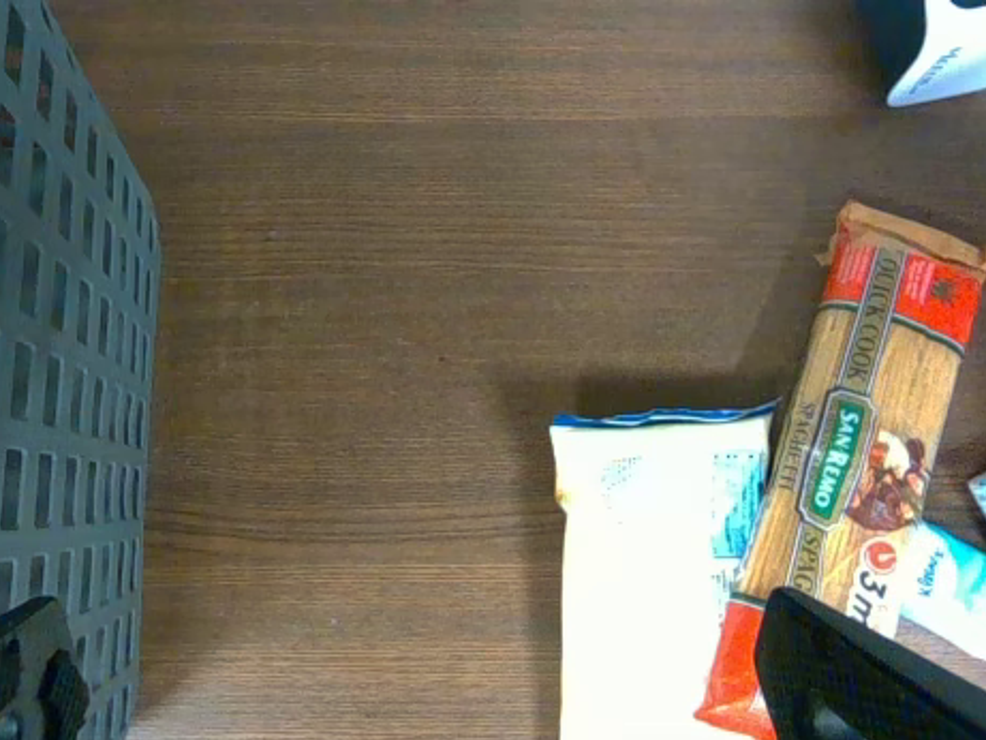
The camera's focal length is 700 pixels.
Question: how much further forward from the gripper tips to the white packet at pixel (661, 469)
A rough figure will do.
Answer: Around 10 in

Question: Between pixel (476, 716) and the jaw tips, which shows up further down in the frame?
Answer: Pixel (476, 716)

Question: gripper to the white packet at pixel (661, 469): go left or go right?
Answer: Right

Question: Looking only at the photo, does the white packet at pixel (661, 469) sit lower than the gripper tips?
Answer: No

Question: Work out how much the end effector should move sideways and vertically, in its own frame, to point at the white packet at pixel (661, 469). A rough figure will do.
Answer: 5 in to the right, 5 in down

